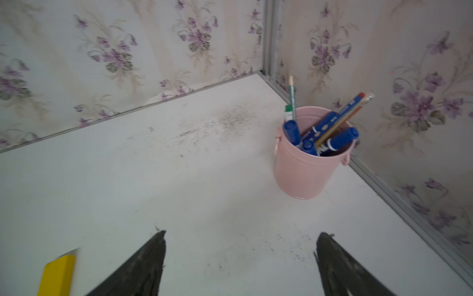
State the up/down offset of the yellow block at pixel 55,285 from the gripper's pointing line in the end effector's frame.
down by 16.9cm
left or right of the gripper, the yellow block at pixel 55,285?
left
In the approach direction, what's the distance between the fingertips and the yellow block at pixel 55,285?
approximately 6.0cm
